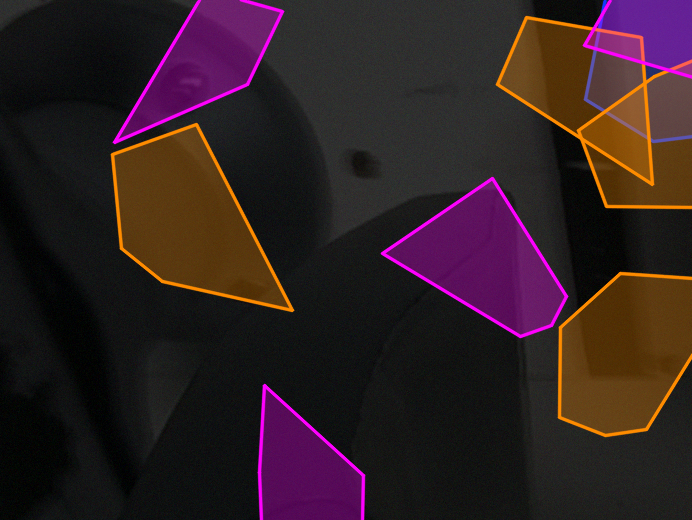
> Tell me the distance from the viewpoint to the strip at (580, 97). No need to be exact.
23 cm
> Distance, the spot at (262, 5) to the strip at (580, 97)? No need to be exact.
8 cm
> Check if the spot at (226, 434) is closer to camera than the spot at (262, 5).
Yep
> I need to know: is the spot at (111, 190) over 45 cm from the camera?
Nope
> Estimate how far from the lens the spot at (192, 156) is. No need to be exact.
25 cm
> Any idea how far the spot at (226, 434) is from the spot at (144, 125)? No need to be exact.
17 cm
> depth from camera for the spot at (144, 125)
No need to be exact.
25 cm
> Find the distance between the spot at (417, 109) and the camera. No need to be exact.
24 cm
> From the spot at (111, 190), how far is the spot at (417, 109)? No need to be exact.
8 cm
